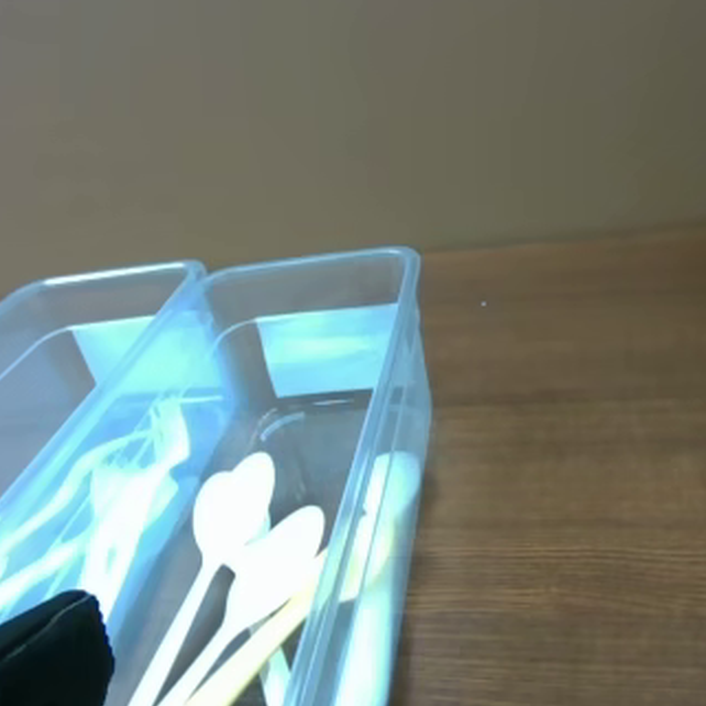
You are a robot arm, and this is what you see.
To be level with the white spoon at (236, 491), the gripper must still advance 10 inches.
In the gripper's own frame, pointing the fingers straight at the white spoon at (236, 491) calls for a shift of 5 inches left and 6 inches down.
